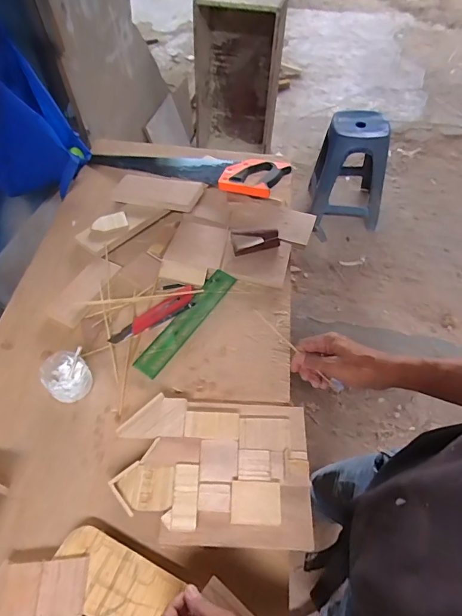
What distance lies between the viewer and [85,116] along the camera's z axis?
1.398 metres

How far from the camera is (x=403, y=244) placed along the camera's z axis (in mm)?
1938

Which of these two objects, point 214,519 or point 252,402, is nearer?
point 214,519

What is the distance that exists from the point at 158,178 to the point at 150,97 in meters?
1.030

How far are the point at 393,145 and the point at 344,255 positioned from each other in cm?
99.5

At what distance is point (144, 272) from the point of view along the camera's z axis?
0.770 metres

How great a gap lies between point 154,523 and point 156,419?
136 mm

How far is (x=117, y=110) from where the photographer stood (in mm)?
1497

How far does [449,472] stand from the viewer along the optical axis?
12.61 inches

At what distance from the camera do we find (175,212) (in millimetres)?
847

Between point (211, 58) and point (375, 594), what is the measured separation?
7.524ft

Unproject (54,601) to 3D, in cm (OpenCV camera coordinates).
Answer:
(-20.7, 34.3, 46.1)

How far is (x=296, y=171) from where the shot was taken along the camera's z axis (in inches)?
90.11

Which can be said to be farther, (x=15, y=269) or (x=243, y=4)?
(x=243, y=4)

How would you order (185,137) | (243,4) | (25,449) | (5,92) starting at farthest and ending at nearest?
(185,137)
(243,4)
(5,92)
(25,449)

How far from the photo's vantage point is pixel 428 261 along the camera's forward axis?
185.9 cm

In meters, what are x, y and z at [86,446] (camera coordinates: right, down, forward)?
(-0.214, 0.205, 0.583)

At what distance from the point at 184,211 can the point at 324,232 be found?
4.320ft

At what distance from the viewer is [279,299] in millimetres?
765

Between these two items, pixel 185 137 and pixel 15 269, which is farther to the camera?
pixel 185 137

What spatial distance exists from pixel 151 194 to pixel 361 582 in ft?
2.573

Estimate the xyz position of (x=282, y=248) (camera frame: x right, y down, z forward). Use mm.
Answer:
(107, -124, 813)

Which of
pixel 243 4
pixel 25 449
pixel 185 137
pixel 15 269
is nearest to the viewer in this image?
pixel 25 449
